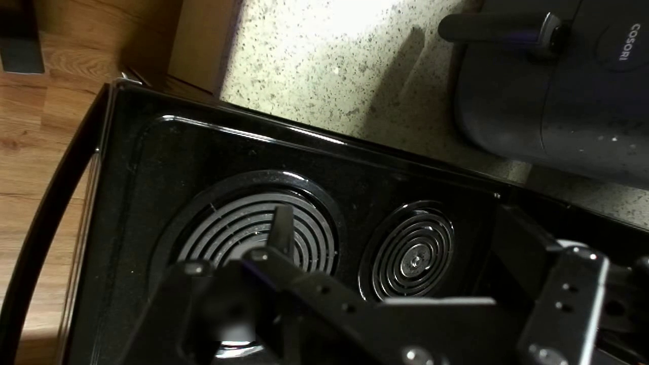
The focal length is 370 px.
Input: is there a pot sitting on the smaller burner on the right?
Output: No, that coil has no pot on it.
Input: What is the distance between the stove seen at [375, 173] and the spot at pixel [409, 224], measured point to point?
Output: 10.1 centimetres
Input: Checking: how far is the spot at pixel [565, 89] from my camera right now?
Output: 40.8 centimetres
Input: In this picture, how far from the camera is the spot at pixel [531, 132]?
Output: 45.1 centimetres
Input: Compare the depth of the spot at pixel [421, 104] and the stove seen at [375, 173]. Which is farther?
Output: the spot at pixel [421, 104]
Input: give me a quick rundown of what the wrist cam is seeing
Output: The camera looks down on a black stove with coil burners, next to a speckled countertop holding a dark COSORI appliance. Wood-look flooring shows on the left. Black gripper parts block much of the bottom of the view.
